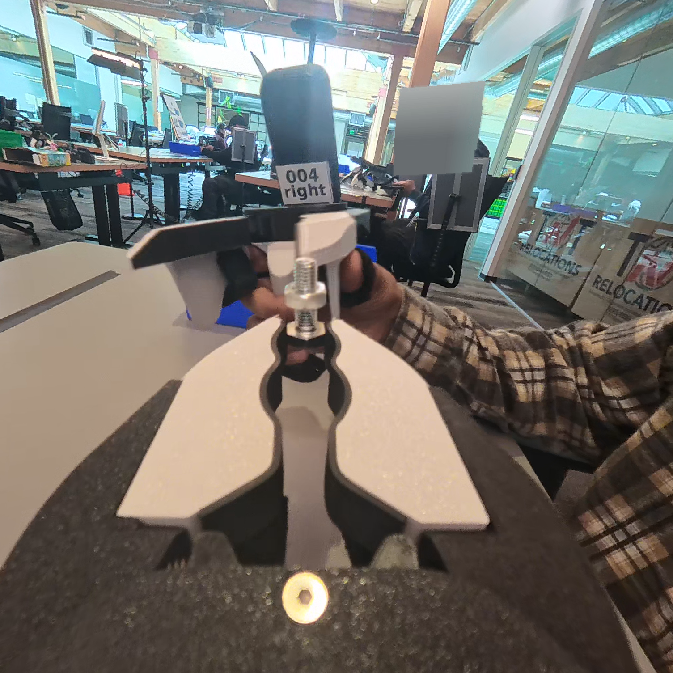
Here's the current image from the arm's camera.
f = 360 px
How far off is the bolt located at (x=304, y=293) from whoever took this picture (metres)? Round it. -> 0.12 metres.
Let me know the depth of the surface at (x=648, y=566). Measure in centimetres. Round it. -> Somewhere near 28 centimetres.
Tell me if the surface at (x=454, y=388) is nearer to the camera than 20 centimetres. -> no
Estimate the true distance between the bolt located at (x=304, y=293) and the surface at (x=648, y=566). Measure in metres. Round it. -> It's about 0.35 metres.
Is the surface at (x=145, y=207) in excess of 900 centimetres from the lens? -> no
